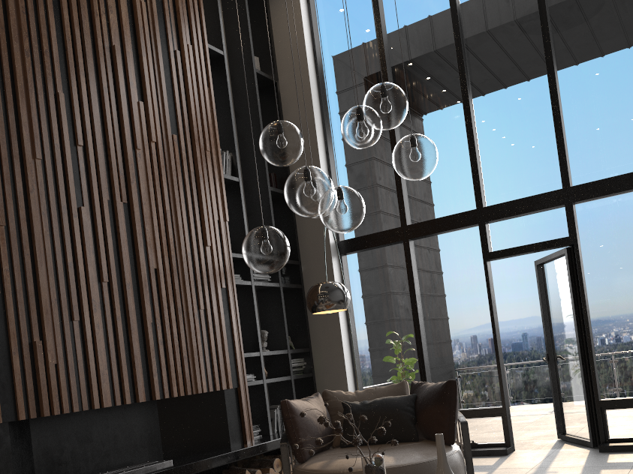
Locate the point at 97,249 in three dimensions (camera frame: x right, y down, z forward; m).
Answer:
(-1.67, 0.10, 5.09)

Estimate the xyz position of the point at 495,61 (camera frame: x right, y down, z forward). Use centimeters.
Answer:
(183, -176, 705)

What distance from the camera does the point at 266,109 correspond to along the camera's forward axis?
8.19m

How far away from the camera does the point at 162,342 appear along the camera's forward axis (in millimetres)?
5404

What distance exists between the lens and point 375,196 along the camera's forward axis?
764 cm

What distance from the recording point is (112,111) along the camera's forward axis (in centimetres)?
556

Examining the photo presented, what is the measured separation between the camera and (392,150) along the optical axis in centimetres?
746

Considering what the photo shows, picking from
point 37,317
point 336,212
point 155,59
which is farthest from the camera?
point 155,59

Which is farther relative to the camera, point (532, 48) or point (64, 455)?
point (532, 48)

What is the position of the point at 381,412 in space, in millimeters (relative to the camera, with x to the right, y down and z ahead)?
(539, 1433, 5255)

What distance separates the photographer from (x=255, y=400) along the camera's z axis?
6708mm

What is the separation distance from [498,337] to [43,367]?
4.34m

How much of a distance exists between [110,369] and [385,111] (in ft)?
9.77

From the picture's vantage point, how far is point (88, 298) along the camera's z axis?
16.1 ft

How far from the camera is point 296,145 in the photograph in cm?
356

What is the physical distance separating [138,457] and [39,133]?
2.71 m

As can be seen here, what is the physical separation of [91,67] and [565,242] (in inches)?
175

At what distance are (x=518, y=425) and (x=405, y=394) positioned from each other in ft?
11.7

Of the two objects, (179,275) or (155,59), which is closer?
(179,275)

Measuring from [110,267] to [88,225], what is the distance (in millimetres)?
349

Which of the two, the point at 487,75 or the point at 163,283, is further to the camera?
the point at 487,75

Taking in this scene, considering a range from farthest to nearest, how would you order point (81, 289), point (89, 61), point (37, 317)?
point (89, 61) > point (81, 289) > point (37, 317)

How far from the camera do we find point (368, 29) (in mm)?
7908
